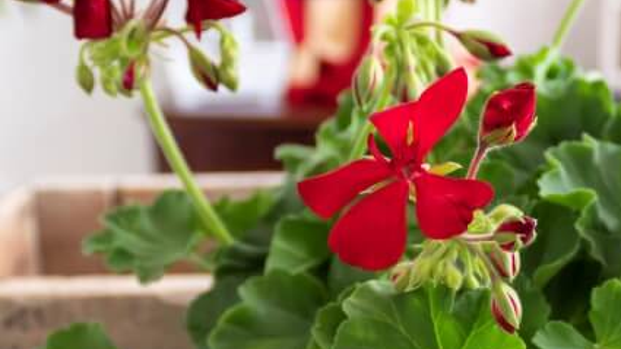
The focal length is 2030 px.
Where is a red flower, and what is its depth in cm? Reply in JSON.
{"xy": [398, 183], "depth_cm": 66.0}
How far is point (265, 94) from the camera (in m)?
2.558
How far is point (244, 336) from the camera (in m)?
0.811
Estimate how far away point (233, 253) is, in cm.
87.3
